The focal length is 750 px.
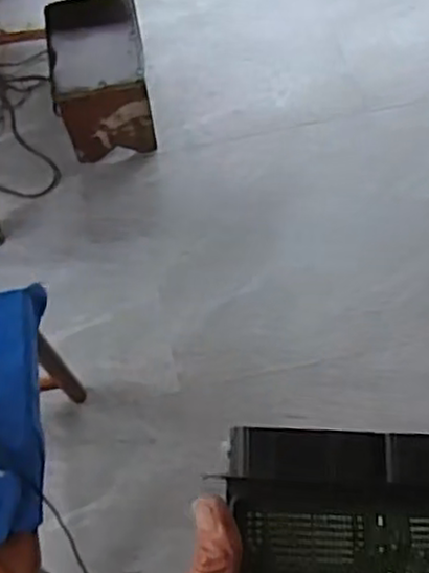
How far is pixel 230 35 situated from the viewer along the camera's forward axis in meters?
1.871

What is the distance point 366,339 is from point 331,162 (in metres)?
0.435

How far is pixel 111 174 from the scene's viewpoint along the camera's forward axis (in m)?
1.720

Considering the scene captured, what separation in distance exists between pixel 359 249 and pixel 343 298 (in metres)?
0.128

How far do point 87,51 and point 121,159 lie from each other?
0.271 meters

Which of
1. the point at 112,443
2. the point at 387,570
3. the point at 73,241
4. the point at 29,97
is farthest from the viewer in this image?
the point at 29,97

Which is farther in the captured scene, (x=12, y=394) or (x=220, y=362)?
(x=220, y=362)

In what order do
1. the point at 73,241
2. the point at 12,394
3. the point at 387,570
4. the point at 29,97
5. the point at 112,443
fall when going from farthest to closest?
the point at 29,97 > the point at 73,241 > the point at 112,443 > the point at 12,394 > the point at 387,570

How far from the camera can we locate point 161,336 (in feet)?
5.035

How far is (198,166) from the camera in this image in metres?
1.708

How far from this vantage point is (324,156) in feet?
5.710

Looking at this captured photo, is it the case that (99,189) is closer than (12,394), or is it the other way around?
(12,394)

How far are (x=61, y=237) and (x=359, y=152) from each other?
0.707 metres

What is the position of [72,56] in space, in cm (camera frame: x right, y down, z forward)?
(-30.3, -49.3, 156.0)

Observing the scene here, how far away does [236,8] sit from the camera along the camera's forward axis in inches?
75.01

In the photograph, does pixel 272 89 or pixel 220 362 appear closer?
pixel 220 362

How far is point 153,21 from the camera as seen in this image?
1.908m

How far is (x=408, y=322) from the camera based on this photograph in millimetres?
1566

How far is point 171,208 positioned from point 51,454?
0.582m

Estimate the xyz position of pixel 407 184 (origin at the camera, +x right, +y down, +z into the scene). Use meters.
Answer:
(0.429, -0.231, 1.715)

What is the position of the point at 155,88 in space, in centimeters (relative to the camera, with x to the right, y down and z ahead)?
(-14.7, -48.8, 182.0)

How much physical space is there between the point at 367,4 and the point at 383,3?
0.040 metres

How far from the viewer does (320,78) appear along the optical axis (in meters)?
1.826
